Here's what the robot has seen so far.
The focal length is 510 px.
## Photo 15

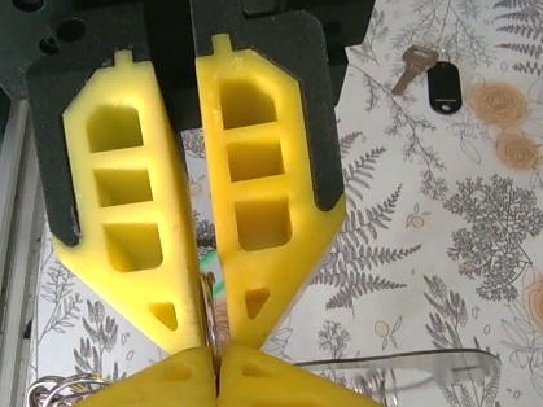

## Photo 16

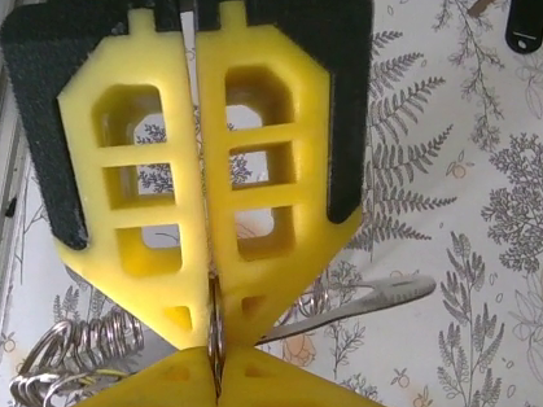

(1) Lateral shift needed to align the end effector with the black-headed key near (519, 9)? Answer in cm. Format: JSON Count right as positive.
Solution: {"right_cm": 19.4}
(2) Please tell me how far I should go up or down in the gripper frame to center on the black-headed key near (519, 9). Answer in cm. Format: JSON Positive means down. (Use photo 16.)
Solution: {"down_cm": -3.6}
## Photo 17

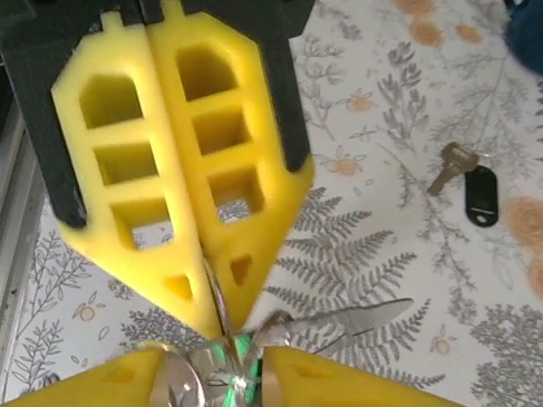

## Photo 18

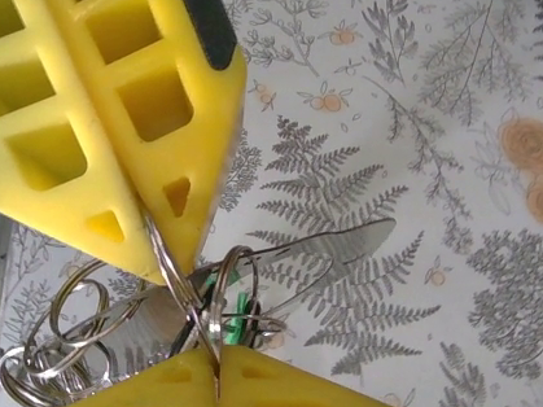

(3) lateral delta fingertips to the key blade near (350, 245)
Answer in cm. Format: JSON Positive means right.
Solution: {"right_cm": 8.1}
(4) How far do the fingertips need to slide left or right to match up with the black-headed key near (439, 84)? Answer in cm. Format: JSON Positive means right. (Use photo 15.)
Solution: {"right_cm": 16.8}
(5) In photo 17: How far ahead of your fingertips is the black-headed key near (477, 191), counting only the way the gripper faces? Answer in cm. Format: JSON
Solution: {"answer_cm": 23.6}
